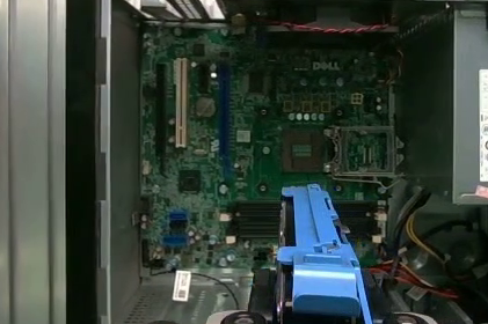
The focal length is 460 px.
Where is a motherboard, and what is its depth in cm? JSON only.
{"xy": [253, 112], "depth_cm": 45.2}
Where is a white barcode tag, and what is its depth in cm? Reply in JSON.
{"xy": [183, 278], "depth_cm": 39.5}
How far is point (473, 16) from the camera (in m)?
0.315
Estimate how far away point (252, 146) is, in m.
0.452
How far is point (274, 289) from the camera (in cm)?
13.4
